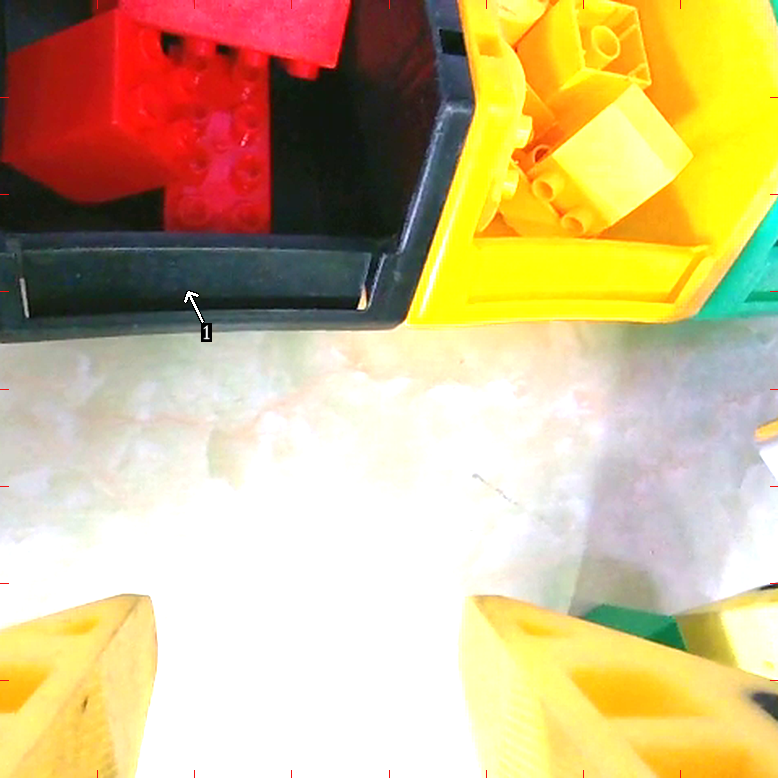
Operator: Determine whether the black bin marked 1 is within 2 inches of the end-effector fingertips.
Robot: no
